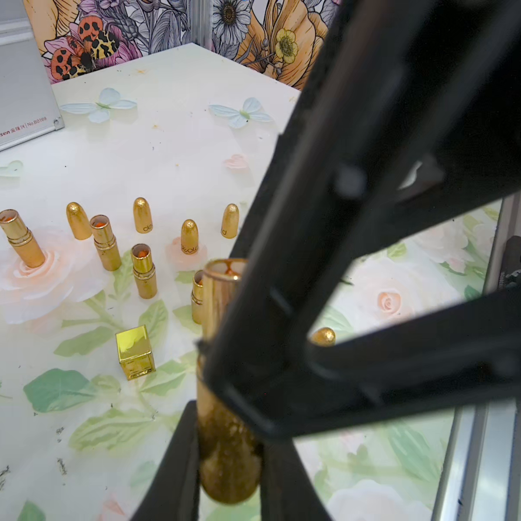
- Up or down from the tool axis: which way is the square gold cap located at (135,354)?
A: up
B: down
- B: down
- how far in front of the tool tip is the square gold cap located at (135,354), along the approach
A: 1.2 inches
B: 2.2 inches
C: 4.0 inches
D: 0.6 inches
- C: 4.0 inches
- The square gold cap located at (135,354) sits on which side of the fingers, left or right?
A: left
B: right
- A: left
